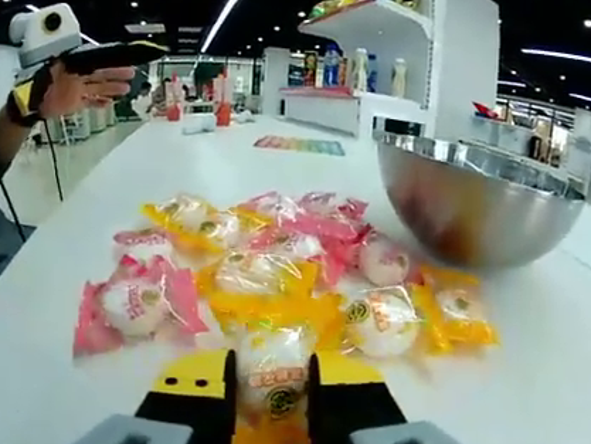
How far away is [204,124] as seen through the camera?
0.850 meters

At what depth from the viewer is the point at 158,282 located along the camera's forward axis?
0.466 feet

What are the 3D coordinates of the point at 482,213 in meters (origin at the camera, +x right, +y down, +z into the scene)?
(0.113, -0.004, 0.155)

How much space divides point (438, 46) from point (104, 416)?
4.466ft

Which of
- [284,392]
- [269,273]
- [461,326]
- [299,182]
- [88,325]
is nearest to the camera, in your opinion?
[284,392]

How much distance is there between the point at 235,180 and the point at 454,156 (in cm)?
27.6

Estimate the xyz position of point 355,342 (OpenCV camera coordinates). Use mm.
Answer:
(29, 58, 134)

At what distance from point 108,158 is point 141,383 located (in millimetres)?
517

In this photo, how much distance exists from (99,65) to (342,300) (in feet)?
1.159

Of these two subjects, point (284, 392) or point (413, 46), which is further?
point (413, 46)

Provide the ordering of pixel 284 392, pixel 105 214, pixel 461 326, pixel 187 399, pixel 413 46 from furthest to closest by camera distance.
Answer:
pixel 413 46
pixel 105 214
pixel 461 326
pixel 284 392
pixel 187 399

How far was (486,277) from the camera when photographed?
21.2 cm

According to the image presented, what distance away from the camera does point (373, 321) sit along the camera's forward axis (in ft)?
0.451

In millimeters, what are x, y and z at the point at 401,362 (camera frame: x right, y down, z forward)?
(55, 71, 133)

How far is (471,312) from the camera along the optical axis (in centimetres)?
14.5

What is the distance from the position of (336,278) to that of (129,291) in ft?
0.406

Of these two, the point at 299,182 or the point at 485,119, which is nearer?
the point at 299,182

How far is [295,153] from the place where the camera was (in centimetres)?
60.7

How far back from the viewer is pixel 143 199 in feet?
1.001

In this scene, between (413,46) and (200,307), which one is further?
(413,46)

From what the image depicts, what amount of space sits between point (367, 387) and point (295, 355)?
0.034 m

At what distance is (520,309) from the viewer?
170 millimetres

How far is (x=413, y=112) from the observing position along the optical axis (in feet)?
3.407
